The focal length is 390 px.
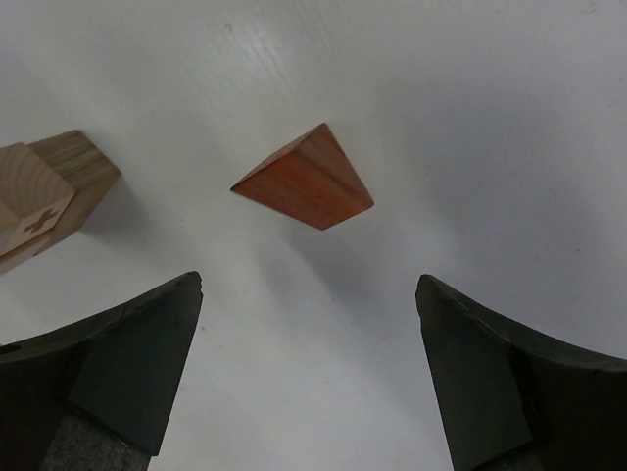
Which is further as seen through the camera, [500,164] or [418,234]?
[418,234]

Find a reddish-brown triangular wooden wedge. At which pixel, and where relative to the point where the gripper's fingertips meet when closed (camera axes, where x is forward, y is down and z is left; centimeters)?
[305,183], offset (-0.9, -3.7, 0.1)

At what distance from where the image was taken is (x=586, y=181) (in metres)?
0.144

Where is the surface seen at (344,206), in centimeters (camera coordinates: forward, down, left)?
(16.4, -1.1, -1.0)

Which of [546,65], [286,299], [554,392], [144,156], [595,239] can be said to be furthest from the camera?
[286,299]

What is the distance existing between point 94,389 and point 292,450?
0.771 ft

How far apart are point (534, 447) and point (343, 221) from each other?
12.1cm

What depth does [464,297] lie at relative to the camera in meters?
0.116

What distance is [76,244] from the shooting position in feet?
0.756

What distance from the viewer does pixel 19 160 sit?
0.158m

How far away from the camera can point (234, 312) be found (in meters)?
0.225

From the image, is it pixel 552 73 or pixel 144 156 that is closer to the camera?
pixel 552 73

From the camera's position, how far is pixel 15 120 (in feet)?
0.647

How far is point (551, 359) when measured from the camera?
68 mm

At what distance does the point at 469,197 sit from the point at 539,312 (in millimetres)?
66

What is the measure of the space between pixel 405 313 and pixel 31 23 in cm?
21.8

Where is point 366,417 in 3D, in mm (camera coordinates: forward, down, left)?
(240, 115, -29)

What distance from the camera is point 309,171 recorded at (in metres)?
0.134
